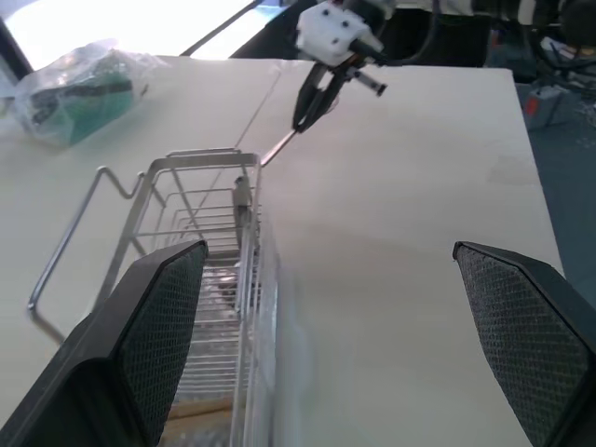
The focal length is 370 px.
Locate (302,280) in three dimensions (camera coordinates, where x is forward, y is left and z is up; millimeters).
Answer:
(344, -4, -50)

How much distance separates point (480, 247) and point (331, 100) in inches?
11.03

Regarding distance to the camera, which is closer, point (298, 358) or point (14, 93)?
point (298, 358)

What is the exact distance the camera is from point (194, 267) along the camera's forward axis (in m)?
0.091

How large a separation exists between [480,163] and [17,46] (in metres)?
0.896

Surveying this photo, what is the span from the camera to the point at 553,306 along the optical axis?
6.3cm

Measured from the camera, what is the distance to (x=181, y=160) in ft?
0.876

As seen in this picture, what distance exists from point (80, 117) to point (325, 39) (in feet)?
1.323

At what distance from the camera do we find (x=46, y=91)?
49.7 centimetres

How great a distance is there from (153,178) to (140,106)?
0.409m

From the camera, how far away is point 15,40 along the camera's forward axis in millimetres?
746

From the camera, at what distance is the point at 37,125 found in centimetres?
49.2

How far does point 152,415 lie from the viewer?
0.219 feet

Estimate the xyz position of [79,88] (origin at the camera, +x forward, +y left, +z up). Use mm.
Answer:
(516, 310, 198)

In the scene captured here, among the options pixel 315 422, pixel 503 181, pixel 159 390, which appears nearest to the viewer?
pixel 159 390

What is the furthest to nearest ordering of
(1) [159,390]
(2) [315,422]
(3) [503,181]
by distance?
(3) [503,181] → (2) [315,422] → (1) [159,390]

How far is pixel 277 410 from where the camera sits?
0.269m

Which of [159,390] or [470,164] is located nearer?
[159,390]

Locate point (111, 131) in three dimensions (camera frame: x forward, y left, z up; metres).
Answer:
(0.562, 0.287, 0.147)

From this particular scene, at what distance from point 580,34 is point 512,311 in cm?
33.3

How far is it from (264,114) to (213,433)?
1.456 feet

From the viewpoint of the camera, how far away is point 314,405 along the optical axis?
27.1cm
